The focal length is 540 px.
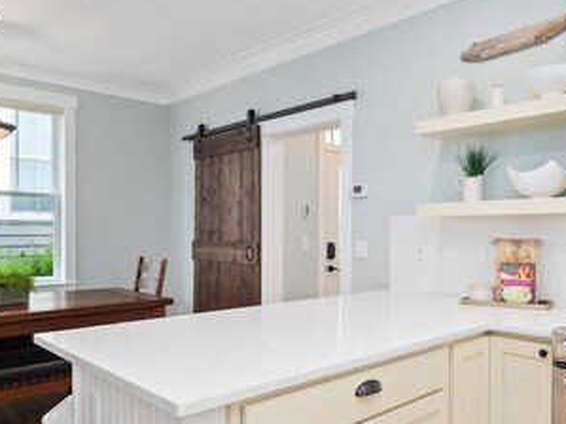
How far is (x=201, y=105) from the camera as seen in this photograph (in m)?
5.15

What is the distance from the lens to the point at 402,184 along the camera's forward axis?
3.15 m

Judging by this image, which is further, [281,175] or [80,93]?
[80,93]

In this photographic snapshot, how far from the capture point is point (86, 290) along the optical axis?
4.64m

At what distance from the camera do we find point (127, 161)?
5434mm

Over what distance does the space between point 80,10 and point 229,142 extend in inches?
56.4

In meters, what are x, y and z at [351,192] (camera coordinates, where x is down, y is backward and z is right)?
(-0.13, -3.50, 0.46)

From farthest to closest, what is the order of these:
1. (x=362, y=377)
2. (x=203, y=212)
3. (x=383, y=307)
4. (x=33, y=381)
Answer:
1. (x=203, y=212)
2. (x=33, y=381)
3. (x=383, y=307)
4. (x=362, y=377)

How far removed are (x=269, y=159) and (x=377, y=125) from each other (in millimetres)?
1207

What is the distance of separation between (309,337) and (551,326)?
0.92 meters

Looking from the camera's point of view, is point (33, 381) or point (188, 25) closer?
point (33, 381)

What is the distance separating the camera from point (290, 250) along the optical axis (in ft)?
14.8

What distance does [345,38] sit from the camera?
360 centimetres

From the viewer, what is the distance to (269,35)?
3945 millimetres

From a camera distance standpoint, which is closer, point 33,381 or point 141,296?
point 33,381

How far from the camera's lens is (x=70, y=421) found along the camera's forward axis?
1.94 meters

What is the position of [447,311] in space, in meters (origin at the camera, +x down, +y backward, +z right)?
(0.43, -2.23, 0.72)

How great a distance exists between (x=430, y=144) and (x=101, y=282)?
139 inches

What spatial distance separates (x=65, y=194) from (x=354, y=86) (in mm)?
2901

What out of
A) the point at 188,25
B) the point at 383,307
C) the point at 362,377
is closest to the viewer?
the point at 362,377

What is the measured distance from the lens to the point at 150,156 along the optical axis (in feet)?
18.3

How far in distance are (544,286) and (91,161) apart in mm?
4173

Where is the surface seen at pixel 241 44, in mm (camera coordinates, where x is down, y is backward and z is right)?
(-1237, -4185, -273)
